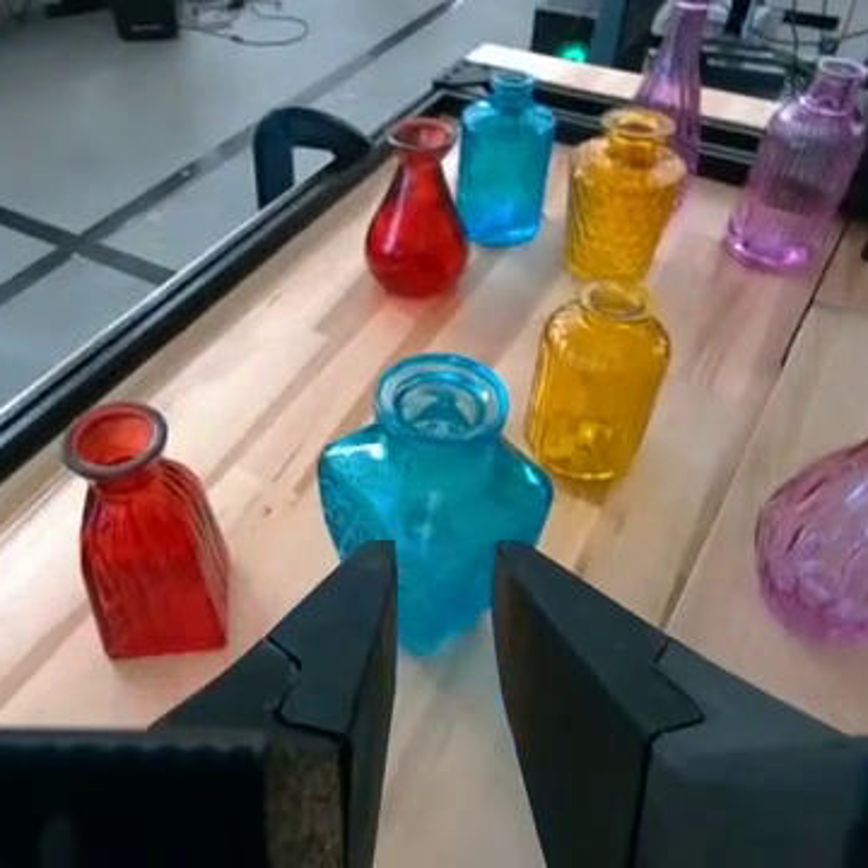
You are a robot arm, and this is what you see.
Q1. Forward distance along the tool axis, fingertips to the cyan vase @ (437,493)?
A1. 149 mm along the approach axis.

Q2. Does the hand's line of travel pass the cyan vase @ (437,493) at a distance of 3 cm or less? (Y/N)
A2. N

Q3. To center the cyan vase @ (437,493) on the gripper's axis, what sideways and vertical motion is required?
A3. The gripper should go 8 mm to the right and 53 mm down.

